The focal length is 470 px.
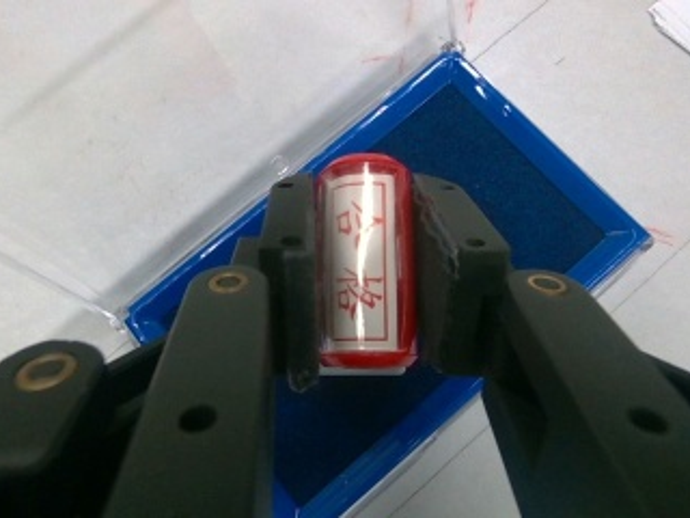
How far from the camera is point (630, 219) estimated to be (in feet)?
0.445

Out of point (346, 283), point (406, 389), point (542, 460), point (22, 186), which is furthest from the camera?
point (22, 186)

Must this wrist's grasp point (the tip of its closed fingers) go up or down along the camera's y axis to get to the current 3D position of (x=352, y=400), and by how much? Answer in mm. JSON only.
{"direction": "down", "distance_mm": 44}

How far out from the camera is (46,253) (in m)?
0.157

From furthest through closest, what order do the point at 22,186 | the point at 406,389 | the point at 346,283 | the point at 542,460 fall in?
1. the point at 22,186
2. the point at 406,389
3. the point at 346,283
4. the point at 542,460

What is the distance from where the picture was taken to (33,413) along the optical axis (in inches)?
2.10

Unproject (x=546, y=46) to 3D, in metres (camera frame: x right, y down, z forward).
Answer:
(0.071, -0.075, 0.167)

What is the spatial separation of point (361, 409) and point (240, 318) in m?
0.071

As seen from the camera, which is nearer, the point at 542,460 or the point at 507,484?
the point at 542,460

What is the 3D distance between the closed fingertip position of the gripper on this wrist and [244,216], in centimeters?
4.5

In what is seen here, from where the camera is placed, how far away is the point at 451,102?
147 mm

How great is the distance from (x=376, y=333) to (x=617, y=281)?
0.094 m

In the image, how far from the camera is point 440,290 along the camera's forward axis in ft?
0.293

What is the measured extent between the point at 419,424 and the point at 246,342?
0.258 ft

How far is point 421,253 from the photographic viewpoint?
10.3cm

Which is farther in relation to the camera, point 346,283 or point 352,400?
point 352,400

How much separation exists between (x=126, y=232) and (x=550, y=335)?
5.48 inches

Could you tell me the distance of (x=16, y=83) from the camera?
0.558 ft

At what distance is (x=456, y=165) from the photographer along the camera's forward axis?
5.65 inches

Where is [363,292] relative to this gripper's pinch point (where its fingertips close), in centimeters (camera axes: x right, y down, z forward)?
(0.3, 1.2, -0.7)

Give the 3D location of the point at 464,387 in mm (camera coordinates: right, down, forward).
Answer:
(33, 35, 129)

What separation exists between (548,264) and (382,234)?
0.060 meters

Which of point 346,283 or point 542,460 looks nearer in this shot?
point 542,460

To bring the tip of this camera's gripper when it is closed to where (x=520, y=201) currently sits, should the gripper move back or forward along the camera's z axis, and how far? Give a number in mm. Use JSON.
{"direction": "forward", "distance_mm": 33}

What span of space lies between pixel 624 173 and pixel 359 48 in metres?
0.100

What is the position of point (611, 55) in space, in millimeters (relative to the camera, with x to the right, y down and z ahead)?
(93, -71, 165)

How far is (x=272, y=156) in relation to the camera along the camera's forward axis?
161mm
